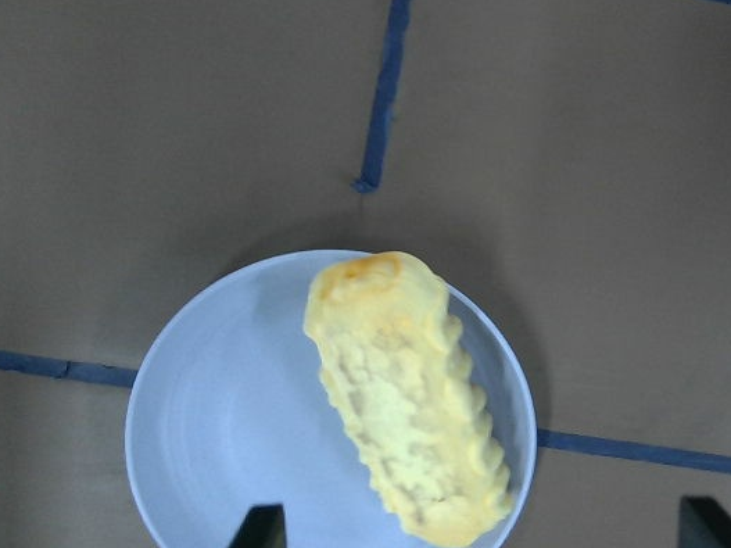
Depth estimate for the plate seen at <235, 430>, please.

roughly 332 mm

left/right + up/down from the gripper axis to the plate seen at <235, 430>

left by 113 mm / down by 38 mm

